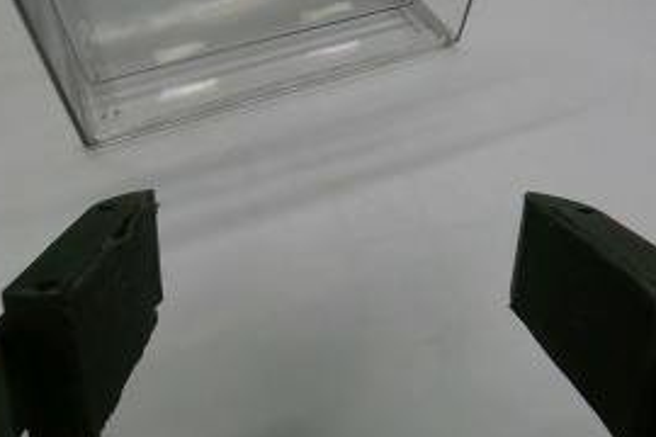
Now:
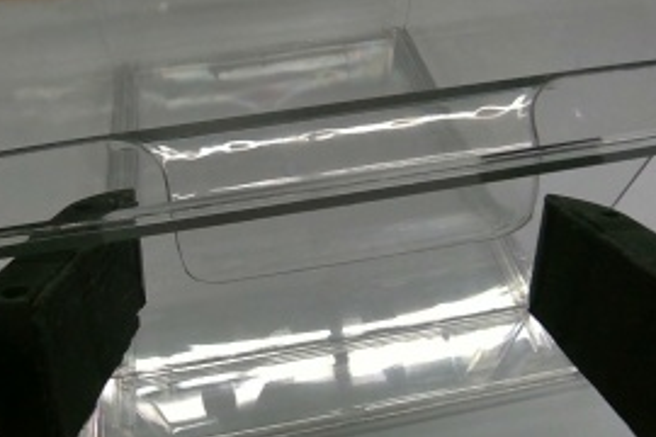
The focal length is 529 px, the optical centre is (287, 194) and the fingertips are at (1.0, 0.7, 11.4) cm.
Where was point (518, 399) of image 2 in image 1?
[407, 63]
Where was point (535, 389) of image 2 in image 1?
[419, 54]
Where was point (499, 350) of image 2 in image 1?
[390, 37]
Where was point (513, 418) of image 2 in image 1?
[406, 71]
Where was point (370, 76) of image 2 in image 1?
out of view
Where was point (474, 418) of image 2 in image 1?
[378, 74]
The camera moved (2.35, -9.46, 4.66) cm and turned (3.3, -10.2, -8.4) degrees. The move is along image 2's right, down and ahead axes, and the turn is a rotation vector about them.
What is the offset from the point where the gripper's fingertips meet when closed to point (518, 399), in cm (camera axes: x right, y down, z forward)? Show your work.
Same point in image 1: (407, 63)
Lens distortion: small
With the camera's turn undone = (407, 63) rotated by (-3.3, 10.2, 8.4) degrees = (526, 115)
Disparity in y = 115 - 399 = -284 px
Pixels from centre = 115 - 194 = -79 px
Depth = (focal length * move down - pixels from centre * move ahead) / disparity = (529 * (-9.46) - (-79) * 4.66) / (-284) = (-5004.34 - (-368.14)) / (-284) = -4636.2 / (-284) = 16.3 cm
Right of the camera = (x - centre x) * depth / focal length = (518 - 287) * 16.3 / 529 = 7.1 cm
Down from the camera = (y - centre y) * depth / focal length = (399 - 194) * 16.3 / 529 = 6.3 cm
Offset = (right, down, depth) - fingertips = (7.1, 6.3, 16.3) - (1.0, 0.7, 11.4) = (6.1, 5.6, 4.9) cm
Between the fingers? no
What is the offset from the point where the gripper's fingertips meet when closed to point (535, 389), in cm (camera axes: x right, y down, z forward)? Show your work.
Same point in image 1: (419, 54)
Lens distortion: small
With the camera's turn undone = (419, 54) rotated by (-3.3, 10.2, 8.4) degrees = (541, 107)
Disparity in y = 107 - 389 = -282 px
Pixels from centre = 107 - 194 = -87 px
Depth = (focal length * move down - pixels from centre * move ahead) / disparity = (529 * (-9.46) - (-87) * 4.66) / (-282) = (-5004.34 - (-405.42)) / (-282) = -4598.92 / (-282) = 16.3 cm
Right of the camera = (x - centre x) * depth / focal length = (535 - 287) * 16.3 / 529 = 7.6 cm
Down from the camera = (y - centre y) * depth / focal length = (389 - 194) * 16.3 / 529 = 6.0 cm
Offset = (right, down, depth) - fingertips = (7.6, 6.0, 16.3) - (1.0, 0.7, 11.4) = (6.6, 5.3, 4.9) cm
Between the fingers? no
